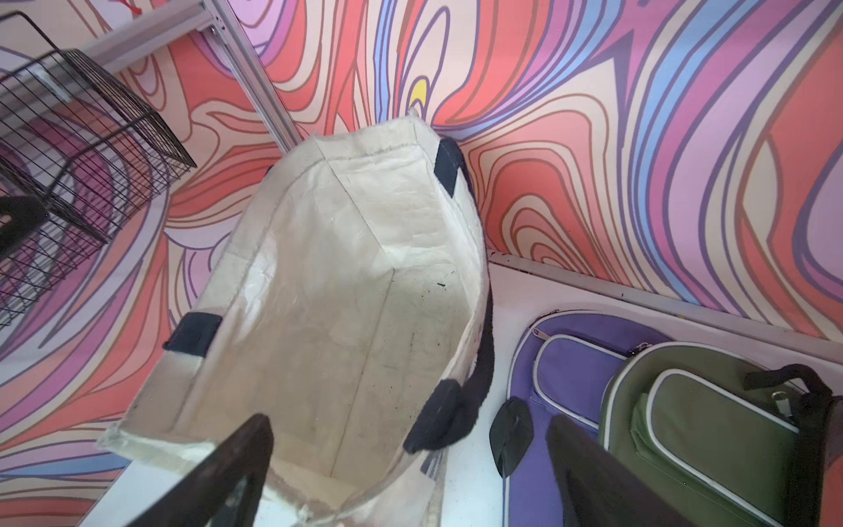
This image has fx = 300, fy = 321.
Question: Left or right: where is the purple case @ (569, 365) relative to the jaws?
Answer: For the purple case @ (569, 365), it's right.

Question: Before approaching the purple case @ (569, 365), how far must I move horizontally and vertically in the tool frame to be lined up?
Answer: Move the gripper 178 mm right and 153 mm down.

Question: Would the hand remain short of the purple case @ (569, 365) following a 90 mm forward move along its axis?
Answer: Yes.

